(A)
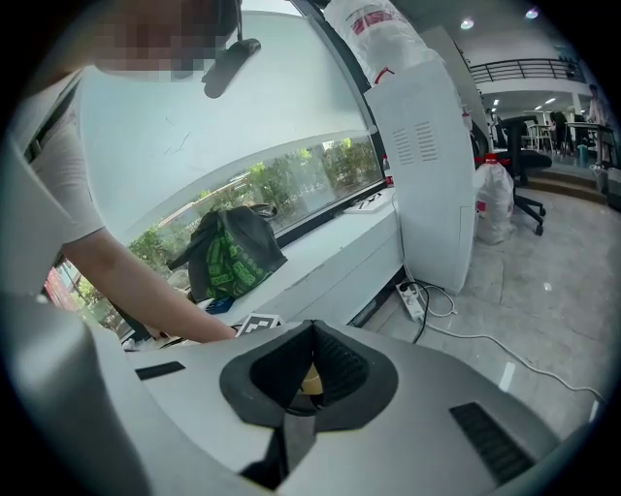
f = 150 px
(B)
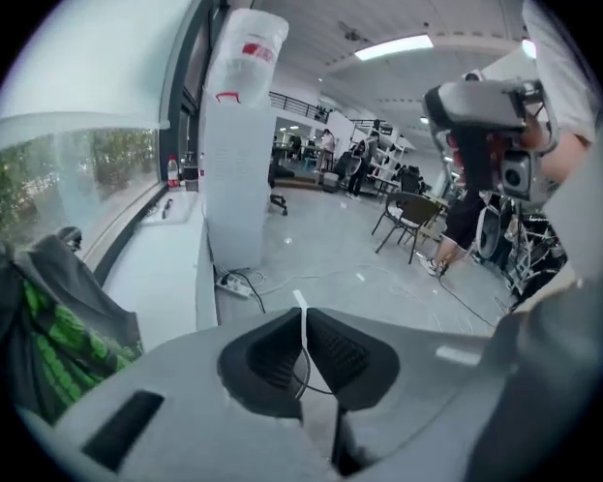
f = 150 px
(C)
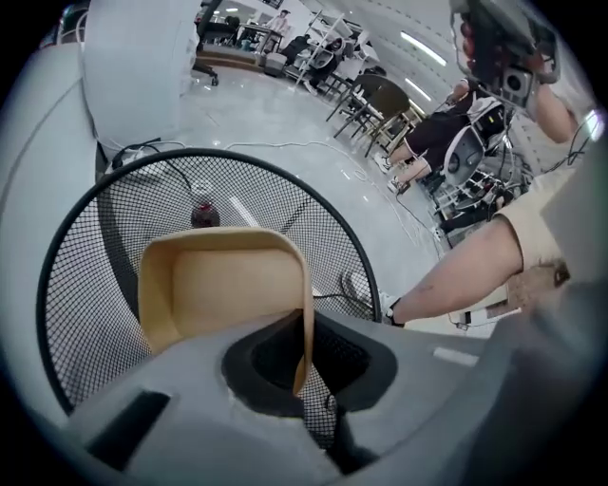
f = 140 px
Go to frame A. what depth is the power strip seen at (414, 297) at approx. 557 mm
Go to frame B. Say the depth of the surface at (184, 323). approx. 238 mm
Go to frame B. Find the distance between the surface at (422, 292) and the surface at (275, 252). approx. 1363 mm
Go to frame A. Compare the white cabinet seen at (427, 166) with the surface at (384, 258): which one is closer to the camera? the white cabinet seen at (427, 166)
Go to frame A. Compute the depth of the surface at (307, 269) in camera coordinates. approx. 424 mm
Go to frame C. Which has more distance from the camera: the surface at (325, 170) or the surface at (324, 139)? the surface at (324, 139)
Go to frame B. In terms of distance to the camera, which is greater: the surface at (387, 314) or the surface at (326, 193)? the surface at (326, 193)
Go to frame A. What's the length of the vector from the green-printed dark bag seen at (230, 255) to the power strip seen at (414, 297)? approx. 740 mm
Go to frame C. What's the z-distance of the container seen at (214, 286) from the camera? approx. 128 mm
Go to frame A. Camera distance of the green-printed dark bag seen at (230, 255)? approx. 394 mm
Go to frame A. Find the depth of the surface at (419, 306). approx. 523 mm
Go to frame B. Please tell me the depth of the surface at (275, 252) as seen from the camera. approx. 1159 mm
